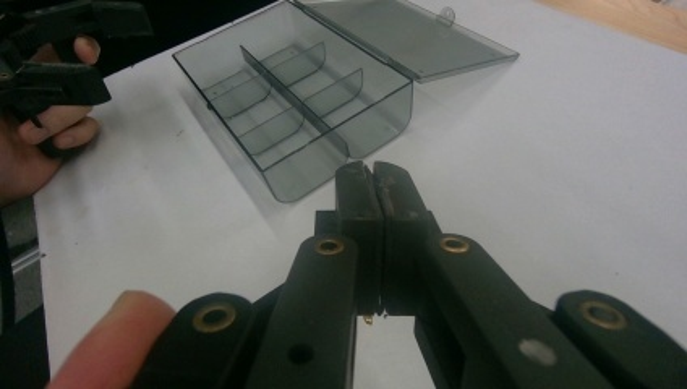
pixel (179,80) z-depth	14.5 in
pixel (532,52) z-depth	12.1 in
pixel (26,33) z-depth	10.0 in
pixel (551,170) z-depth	9.2 in
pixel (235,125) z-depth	12.2 in
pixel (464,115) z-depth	10.9 in
